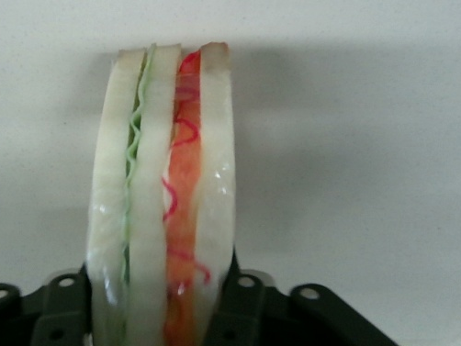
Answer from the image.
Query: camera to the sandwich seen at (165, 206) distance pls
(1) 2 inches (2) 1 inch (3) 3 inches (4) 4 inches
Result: (4)
